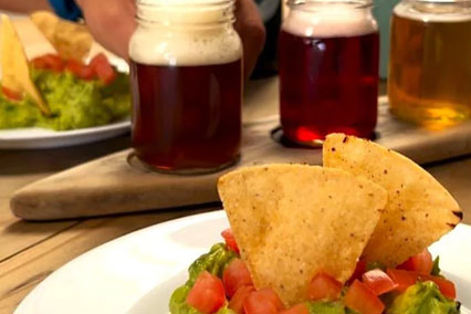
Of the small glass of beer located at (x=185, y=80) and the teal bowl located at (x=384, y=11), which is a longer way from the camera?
The teal bowl
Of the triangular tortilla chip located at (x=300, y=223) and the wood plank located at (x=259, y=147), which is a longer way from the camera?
The wood plank
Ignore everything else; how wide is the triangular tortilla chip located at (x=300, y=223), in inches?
Roughly 2.3 inches
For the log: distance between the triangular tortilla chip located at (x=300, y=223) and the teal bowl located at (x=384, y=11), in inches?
Roughly 14.3 inches
